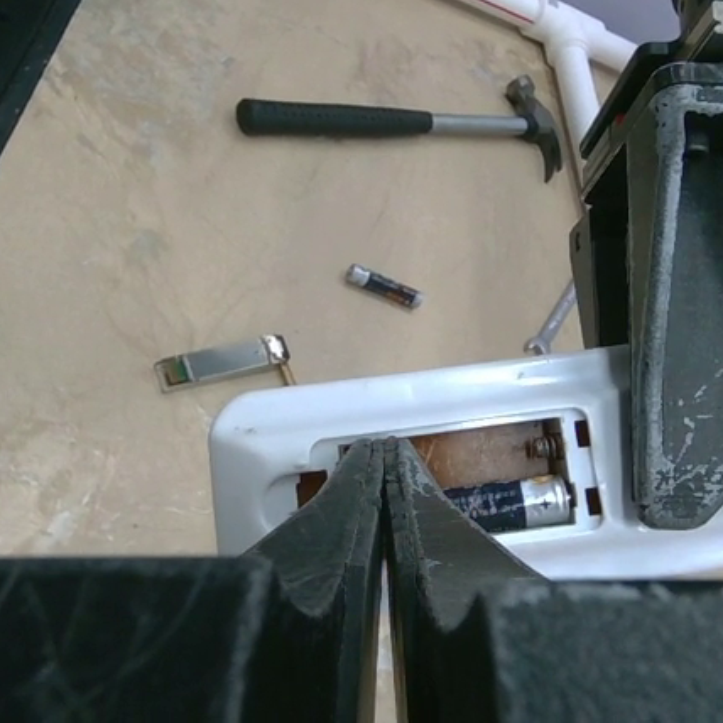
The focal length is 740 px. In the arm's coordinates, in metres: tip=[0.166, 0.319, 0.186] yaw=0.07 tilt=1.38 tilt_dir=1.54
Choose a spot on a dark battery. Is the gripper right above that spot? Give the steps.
Dark battery: pixel (509, 504)
Where the gripper would land: (172, 601)
Error right in the picture ≈ 0.022 m
Error up in the picture ≈ -0.010 m (as if seen from straight overhead; perspective puts the point's pixel above the landing spot)
Picture right, in the arm's axes = (cos(yaw), sin(yaw)) = (cos(0.07), sin(0.07)) = (0.998, 0.070)
Picture up, in the arm's axes = (-sin(yaw), cos(yaw)) = (-0.070, 0.998)
Move = error right × picture right + error up × picture up = 0.022 × (0.998, 0.070) + (-0.010) × (-0.070, 0.998) = (0.023, -0.008) m
Goal = tip + move = (0.166, 0.319) + (0.023, -0.008) = (0.189, 0.311) m
Distance to move = √(0.023² + (-0.008)²) = 0.024 m
Lined up (within 0.02 m)? 0.024 ≥ 0.02, so no
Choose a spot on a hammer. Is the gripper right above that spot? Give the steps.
Hammer: pixel (264, 115)
Where the gripper would land: (172, 601)
Error right in the picture ≈ 0.007 m
Error up in the picture ≈ 0.245 m
Picture right, in the arm's axes = (cos(yaw), sin(yaw)) = (cos(0.07), sin(0.07)) = (0.998, 0.070)
Picture up, in the arm's axes = (-sin(yaw), cos(yaw)) = (-0.070, 0.998)
Move = error right × picture right + error up × picture up = 0.007 × (0.998, 0.070) + 0.245 × (-0.070, 0.998) = (-0.010, 0.245) m
Goal = tip + move = (0.166, 0.319) + (-0.010, 0.245) = (0.156, 0.564) m
Distance to move = √((-0.010)² + 0.245²) = 0.245 m
Lined up (within 0.02 m)? 0.245 ≥ 0.02, so no
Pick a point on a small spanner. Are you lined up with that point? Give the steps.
Small spanner: pixel (548, 333)
Where the gripper would land: (172, 601)
Error right in the picture ≈ 0.198 m
Error up in the picture ≈ 0.171 m
Picture right, in the arm's axes = (cos(yaw), sin(yaw)) = (cos(0.07), sin(0.07)) = (0.998, 0.070)
Picture up, in the arm's axes = (-sin(yaw), cos(yaw)) = (-0.070, 0.998)
Move = error right × picture right + error up × picture up = 0.198 × (0.998, 0.070) + 0.171 × (-0.070, 0.998) = (0.186, 0.185) m
Goal = tip + move = (0.166, 0.319) + (0.186, 0.185) = (0.352, 0.504) m
Distance to move = √(0.186² + 0.185²) = 0.262 m
Lined up (within 0.02 m)? 0.262 ≥ 0.02, so no
